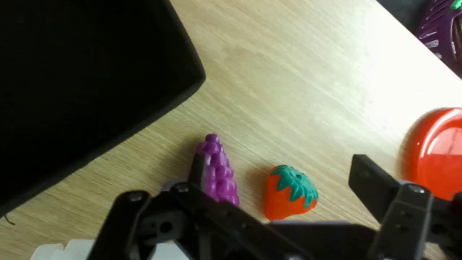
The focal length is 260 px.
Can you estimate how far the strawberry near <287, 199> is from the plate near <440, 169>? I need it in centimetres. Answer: 22.1 cm.
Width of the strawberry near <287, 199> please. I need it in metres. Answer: 0.042 m.
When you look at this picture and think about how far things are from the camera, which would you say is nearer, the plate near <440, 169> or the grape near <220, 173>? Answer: The grape.
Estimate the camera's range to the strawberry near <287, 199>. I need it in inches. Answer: 8.2 in.
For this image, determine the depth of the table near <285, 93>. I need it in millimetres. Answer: 245 mm.
